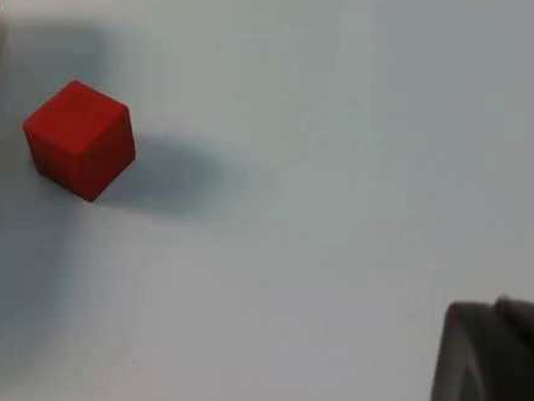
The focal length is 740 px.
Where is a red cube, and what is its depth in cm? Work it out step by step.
Position in the image: (78, 134)
Endpoints: (47, 103), (118, 174)
Size in the image = √((118 − 47)² + (174 − 103)²) = 100 px
Actual size ≈ 6.6 cm
Distance = focal length × actual size ÷ size in the image = 740 × 6.6 ÷ 100 = 48.8 cm
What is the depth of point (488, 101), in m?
0.545
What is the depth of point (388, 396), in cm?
40.2
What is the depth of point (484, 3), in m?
0.619
